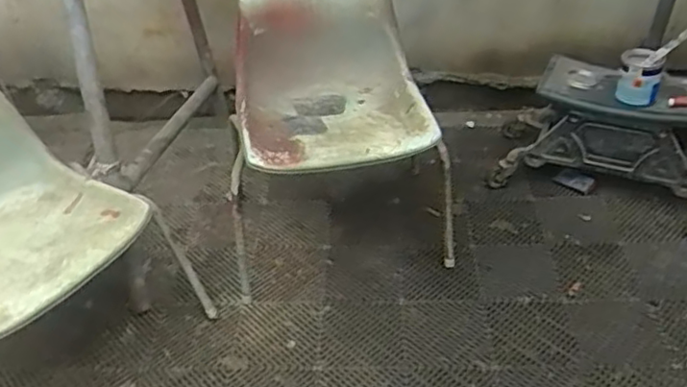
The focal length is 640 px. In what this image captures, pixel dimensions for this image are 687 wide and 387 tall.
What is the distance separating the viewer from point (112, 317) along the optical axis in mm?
1605

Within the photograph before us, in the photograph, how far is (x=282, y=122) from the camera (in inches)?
60.87

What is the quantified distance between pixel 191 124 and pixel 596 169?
1.35 meters

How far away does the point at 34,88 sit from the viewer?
2.43 meters

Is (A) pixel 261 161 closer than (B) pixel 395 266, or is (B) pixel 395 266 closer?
(A) pixel 261 161

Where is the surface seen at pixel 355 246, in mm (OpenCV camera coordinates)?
(34, 146, 1757)

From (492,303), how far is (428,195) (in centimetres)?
39.1

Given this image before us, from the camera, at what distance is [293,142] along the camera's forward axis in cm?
144.3

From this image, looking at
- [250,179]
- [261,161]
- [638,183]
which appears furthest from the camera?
[250,179]

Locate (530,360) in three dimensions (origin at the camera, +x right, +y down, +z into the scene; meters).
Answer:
(0.423, 0.377, 1.434)

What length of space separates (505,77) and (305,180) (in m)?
0.98

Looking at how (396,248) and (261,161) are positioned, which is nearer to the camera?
(261,161)

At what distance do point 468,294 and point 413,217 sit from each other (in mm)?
321

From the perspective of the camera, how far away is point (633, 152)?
5.404 ft

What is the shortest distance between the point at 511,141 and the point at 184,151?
42.44 inches

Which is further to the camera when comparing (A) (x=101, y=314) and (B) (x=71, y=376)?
(A) (x=101, y=314)

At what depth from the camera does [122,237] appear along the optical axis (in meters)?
1.34

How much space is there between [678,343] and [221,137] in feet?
4.81

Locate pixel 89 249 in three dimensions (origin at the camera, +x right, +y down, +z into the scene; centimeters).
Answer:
(-51.6, 11.3, 130.1)

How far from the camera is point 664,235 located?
1674 millimetres

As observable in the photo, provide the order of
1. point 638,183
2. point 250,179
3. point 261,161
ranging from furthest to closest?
point 250,179
point 638,183
point 261,161

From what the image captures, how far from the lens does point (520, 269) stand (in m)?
1.64

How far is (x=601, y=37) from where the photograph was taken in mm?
2298
